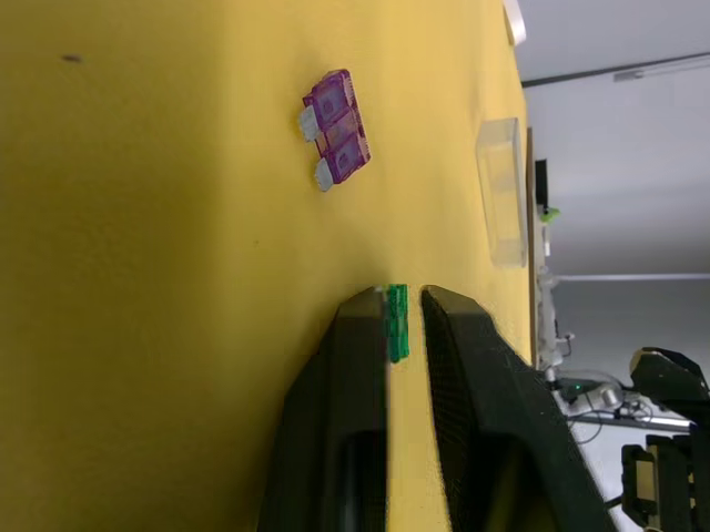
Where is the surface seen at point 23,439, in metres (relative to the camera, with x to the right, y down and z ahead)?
(-0.034, 0.018, 0.045)

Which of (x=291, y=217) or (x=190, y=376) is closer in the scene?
(x=190, y=376)

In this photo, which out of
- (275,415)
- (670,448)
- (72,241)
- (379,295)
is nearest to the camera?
(72,241)

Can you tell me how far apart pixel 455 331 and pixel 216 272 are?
4.0 cm

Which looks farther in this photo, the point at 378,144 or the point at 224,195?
the point at 378,144

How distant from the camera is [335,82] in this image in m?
0.088

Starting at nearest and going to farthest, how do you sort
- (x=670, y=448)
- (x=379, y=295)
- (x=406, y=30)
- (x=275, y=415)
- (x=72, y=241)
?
(x=72, y=241) → (x=275, y=415) → (x=379, y=295) → (x=406, y=30) → (x=670, y=448)

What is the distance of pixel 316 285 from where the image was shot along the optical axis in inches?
3.50

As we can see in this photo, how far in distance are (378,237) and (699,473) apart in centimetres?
22.1

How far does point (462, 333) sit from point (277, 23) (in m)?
0.066

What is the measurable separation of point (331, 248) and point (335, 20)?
0.177 ft

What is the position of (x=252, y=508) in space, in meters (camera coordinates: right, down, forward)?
(-0.016, 0.038, 0.068)

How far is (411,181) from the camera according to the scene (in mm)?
143

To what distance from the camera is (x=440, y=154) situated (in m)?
0.179

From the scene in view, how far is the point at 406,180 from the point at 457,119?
0.098 meters

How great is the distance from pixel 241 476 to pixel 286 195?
4.8 centimetres

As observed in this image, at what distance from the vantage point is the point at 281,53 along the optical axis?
0.082m

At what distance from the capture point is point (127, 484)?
54mm

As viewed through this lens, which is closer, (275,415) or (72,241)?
(72,241)

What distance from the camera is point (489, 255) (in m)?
0.296

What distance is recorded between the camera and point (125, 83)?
5.4 centimetres

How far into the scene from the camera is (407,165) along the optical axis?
14.2cm

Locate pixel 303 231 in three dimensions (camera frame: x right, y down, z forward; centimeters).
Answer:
(-1.0, -0.7, 8.6)
